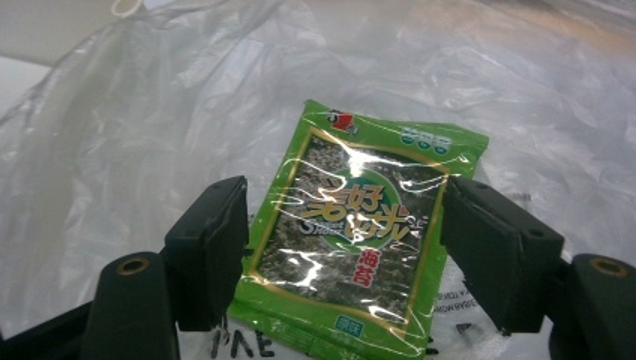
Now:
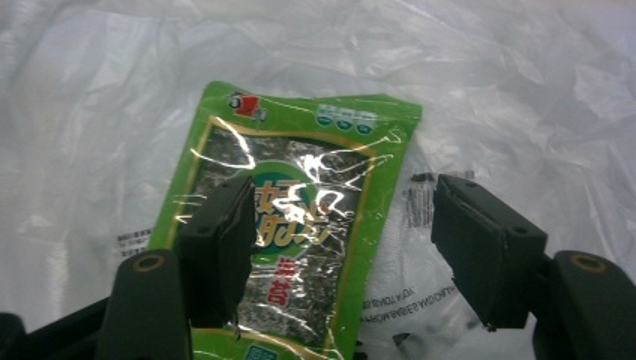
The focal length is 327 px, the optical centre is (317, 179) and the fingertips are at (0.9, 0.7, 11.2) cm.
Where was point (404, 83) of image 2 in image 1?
[472, 116]
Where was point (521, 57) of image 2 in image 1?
[577, 105]
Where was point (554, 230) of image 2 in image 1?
[603, 248]
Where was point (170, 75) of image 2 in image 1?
[269, 91]
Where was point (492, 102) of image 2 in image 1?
[551, 139]
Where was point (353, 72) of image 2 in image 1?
[432, 103]
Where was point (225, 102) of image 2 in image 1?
[324, 117]
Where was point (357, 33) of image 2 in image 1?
[438, 73]
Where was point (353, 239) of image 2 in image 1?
[428, 238]
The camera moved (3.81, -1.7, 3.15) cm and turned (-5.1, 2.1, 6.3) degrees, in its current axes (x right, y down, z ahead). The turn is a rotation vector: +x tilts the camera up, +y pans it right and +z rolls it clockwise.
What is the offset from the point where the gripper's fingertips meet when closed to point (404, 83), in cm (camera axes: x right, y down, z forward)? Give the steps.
In image 1: (472, 116)
Lens distortion: small
With the camera's turn undone = (472, 116) rotated by (5.1, -2.1, -6.3) degrees = (452, 70)
Parallax in x = 452 - 404 = 48 px
Pixels from centre = 452 - 317 = 135 px
Depth = (focal length × move right - pixels from centre × move ahead) / parallax = (327 × 3.81 - 135 × 3.15) / 48 = (1245.87 - 425.25) / 48 = 820.62 / 48 = 17.1 cm
Right of the camera = (x - centre x) × depth / focal length = (404 - 317) × 17.1 / 327 = 4.5 cm
Down from the camera = (y - centre y) × depth / focal length = (83 - 179) × 17.1 / 327 = -5.0 cm
Offset = (right, down, depth) - fingertips = (4.5, -5.0, 17.1) - (0.9, 0.7, 11.2) = (3.6, -5.7, 5.9) cm
Between the fingers? no
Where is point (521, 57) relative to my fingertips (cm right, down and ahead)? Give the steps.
In image 1: (577, 105)
Lens distortion: small
With the camera's turn undone = (577, 105) rotated by (5.1, -2.1, -6.3) degrees = (554, 48)
Parallax in x = 554 - 521 = 33 px
Pixels from centre = 554 - 317 = 237 px
Depth = (focal length × move right - pixels from centre × move ahead) / parallax = (327 × 3.81 - 237 × 3.15) / 33 = (1245.87 - 746.55) / 33 = 499.32 / 33 = 15.1 cm
Right of the camera = (x - centre x) × depth / focal length = (521 - 317) × 15.1 / 327 = 9.4 cm
Down from the camera = (y - centre y) × depth / focal length = (57 - 179) × 15.1 / 327 = -5.6 cm
Offset = (right, down, depth) - fingertips = (9.4, -5.6, 15.1) - (0.9, 0.7, 11.2) = (8.5, -6.3, 3.9) cm
Between the fingers? no
